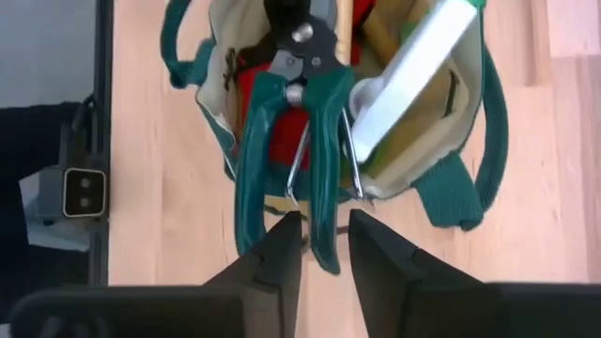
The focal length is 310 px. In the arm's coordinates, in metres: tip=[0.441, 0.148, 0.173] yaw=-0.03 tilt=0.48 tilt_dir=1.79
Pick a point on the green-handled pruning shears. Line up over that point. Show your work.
Green-handled pruning shears: at (324, 141)
Spot straight below the gripper: (328, 221)
Error right in the image ≈ -0.001 m
Error up in the image ≈ 0.031 m
Image right, in the arm's axes = (cos(yaw), sin(yaw)) = (cos(-0.03), sin(-0.03)) = (1.000, -0.030)
Image up, in the arm's axes = (-sin(yaw), cos(yaw)) = (0.030, 1.000)
Move = error right · image right + error up · image up = -0.001 · (1.000, -0.030) + 0.031 · (0.030, 1.000) = (0.000, 0.031) m
Target = tip + move = (0.441, 0.148) + (0.000, 0.031) = (0.441, 0.179) m
Length of the move = √(0.000² + 0.031²) = 0.031 m
Already lined up (within 0.02 m)? 0.031 ≥ 0.02, so no
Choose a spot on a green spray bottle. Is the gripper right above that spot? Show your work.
Green spray bottle: at (404, 79)
Spot straight below the gripper: (328, 221)
Error right in the image ≈ 0.033 m
Error up in the image ≈ 0.061 m
Image right, in the arm's axes = (cos(yaw), sin(yaw)) = (cos(-0.03), sin(-0.03)) = (1.000, -0.030)
Image up, in the arm's axes = (-sin(yaw), cos(yaw)) = (0.030, 1.000)
Move = error right · image right + error up · image up = 0.033 · (1.000, -0.030) + 0.061 · (0.030, 1.000) = (0.035, 0.060) m
Target = tip + move = (0.441, 0.148) + (0.035, 0.060) = (0.476, 0.208) m
Length of the move = √(0.035² + 0.060²) = 0.069 m
Lined up (within 0.02 m)? 0.069 ≥ 0.02, so no
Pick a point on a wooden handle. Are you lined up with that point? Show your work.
Wooden handle: at (345, 23)
Spot straight below the gripper: (328, 221)
Error right in the image ≈ 0.008 m
Error up in the image ≈ 0.090 m
Image right, in the arm's axes = (cos(yaw), sin(yaw)) = (cos(-0.03), sin(-0.03)) = (1.000, -0.030)
Image up, in the arm's axes = (-sin(yaw), cos(yaw)) = (0.030, 1.000)
Move = error right · image right + error up · image up = 0.008 · (1.000, -0.030) + 0.090 · (0.030, 1.000) = (0.011, 0.090) m
Target = tip + move = (0.441, 0.148) + (0.011, 0.090) = (0.452, 0.238) m
Length of the move = √(0.011² + 0.090²) = 0.091 m
Lined up (within 0.02 m)? 0.091 ≥ 0.02, so no
